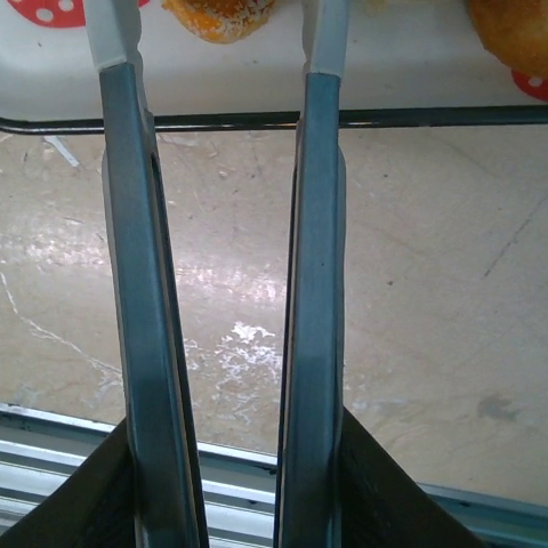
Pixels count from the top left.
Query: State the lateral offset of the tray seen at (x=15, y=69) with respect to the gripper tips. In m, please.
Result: Left: 0.09 meters
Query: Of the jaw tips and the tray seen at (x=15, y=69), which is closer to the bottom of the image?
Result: The jaw tips
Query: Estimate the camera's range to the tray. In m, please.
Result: About 0.17 meters
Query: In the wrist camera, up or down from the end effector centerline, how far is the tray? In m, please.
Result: Up: 0.06 meters
